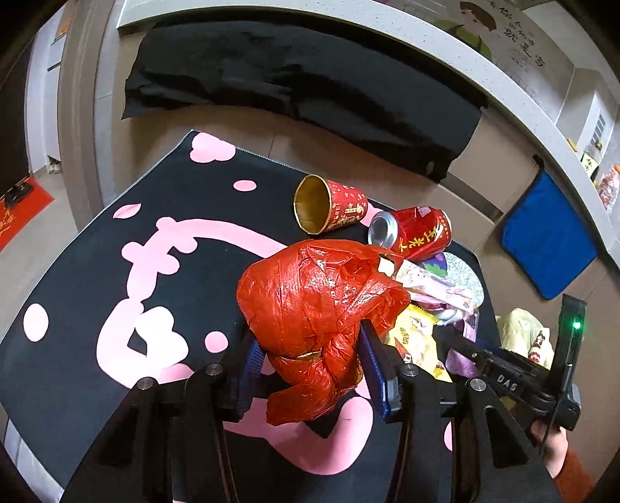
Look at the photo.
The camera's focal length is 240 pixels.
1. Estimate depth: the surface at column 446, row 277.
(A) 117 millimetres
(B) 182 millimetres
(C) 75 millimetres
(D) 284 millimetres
D
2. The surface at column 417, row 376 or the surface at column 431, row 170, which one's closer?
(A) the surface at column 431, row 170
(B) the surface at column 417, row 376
B
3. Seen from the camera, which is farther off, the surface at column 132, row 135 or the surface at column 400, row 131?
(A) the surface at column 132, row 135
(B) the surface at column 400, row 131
A
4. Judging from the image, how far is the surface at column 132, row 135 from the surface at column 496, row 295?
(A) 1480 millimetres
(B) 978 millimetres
B
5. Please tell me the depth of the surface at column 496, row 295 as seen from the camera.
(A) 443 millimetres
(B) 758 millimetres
A
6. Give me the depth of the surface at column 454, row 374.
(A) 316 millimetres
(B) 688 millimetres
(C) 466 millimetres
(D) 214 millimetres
D
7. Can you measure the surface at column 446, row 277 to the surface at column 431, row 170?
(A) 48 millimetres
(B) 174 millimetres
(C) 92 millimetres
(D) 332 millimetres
B
